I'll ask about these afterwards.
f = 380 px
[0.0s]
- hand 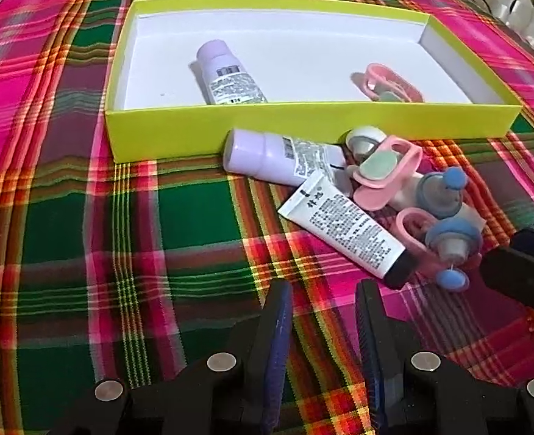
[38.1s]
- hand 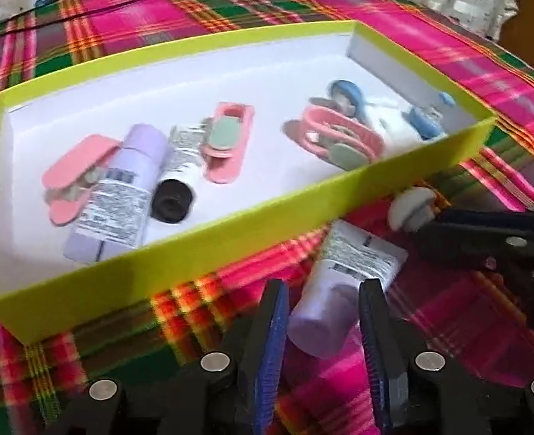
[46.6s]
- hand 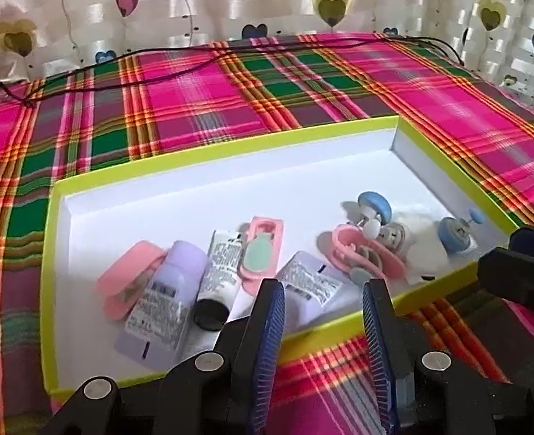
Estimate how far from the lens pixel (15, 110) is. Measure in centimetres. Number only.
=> 39.8
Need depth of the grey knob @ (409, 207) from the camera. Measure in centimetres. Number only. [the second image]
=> 16.7
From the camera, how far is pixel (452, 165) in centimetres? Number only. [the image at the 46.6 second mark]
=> 25.9
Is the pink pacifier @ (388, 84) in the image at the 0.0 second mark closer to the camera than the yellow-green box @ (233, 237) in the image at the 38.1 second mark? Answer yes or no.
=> no
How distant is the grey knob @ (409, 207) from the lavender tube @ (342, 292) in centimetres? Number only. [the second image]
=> 5.9
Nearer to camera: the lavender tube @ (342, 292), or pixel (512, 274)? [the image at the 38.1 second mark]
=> pixel (512, 274)
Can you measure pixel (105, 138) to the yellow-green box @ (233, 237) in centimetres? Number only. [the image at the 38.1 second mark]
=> 8.8
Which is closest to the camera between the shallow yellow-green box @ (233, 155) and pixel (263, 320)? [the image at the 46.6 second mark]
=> pixel (263, 320)
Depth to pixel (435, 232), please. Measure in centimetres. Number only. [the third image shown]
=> 24.0
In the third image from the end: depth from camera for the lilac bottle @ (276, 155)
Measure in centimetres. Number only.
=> 18.8
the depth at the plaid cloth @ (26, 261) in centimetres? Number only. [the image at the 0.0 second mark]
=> 15.8
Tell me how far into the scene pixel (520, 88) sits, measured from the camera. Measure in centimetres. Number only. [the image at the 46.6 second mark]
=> 81.7
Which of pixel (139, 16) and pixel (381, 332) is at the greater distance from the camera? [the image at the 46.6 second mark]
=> pixel (139, 16)
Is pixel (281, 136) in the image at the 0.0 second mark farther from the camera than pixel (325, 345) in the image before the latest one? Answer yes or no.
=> yes
